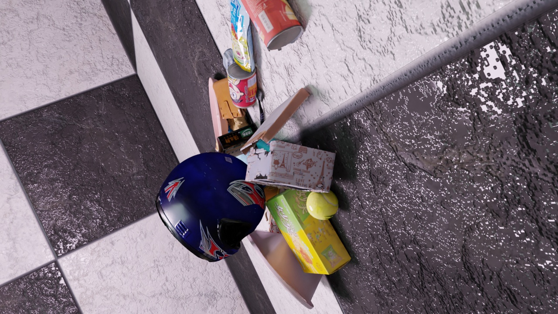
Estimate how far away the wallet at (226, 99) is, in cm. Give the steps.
Opposite edges: (220, 79), (234, 118)
Real size ~ 10.8 cm
Apparent size = sqrt((234 - 220)**2 + (118 - 79)**2) = 41 px
Focal length ~ 400 px
Distance from the camera = focal length * real size / apparent size = 400 * 10.8 / 41 = 105.4 cm
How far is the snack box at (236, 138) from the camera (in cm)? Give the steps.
Opposite edges: (217, 142), (256, 128)
Real size ~ 11.7 cm
Apparent size = sqrt((256 - 217)**2 + (142 - 128)**2) = 41 px
Distance from the camera = focal length * real size / apparent size = 400 * 11.7 / 41 = 114.1 cm
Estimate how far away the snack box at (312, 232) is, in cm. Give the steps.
Opposite edges: (284, 191), (332, 273)
Real size ~ 23.0 cm
Apparent size = sqrt((332 - 284)**2 + (273 - 191)**2) = 95 px
Distance from the camera = focal length * real size / apparent size = 400 * 23.0 / 95 = 96.8 cm
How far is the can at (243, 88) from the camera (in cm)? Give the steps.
Opposite edges: (236, 63), (238, 107)
Real size ~ 10.5 cm
Apparent size = sqrt((238 - 236)**2 + (107 - 63)**2) = 44 px
Distance from the camera = focal length * real size / apparent size = 400 * 10.5 / 44 = 95.5 cm
